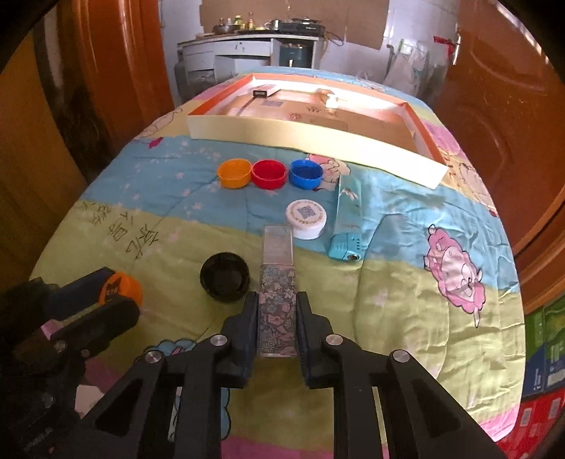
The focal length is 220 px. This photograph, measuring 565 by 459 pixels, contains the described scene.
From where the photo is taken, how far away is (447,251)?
150mm

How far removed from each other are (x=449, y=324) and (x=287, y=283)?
12.7 centimetres

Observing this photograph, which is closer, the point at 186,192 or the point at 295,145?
the point at 186,192

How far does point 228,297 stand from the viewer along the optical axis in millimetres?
122

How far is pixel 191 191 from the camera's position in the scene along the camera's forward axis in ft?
0.591

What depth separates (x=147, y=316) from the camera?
118mm

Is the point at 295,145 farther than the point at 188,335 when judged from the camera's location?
Yes

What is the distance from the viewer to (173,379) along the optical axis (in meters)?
0.061

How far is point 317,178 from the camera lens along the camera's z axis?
0.176 m

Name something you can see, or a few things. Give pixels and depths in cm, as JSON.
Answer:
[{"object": "black cap", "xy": [225, 276], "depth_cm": 12.9}, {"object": "floral box", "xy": [277, 311], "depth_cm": 10.7}, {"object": "quilt", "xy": [388, 282], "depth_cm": 13.4}]

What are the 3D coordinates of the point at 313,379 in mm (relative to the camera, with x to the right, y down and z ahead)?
(12, 49, 66)

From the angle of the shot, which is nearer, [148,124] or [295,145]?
[295,145]

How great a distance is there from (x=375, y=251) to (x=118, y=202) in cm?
23.5

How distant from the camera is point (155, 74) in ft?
0.743

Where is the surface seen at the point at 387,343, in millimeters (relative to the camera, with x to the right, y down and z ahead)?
(66, 62, 111)

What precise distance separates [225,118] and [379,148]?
0.161m

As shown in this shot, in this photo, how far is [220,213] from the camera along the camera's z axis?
16.7 cm

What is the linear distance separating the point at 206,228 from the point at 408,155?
0.200 metres
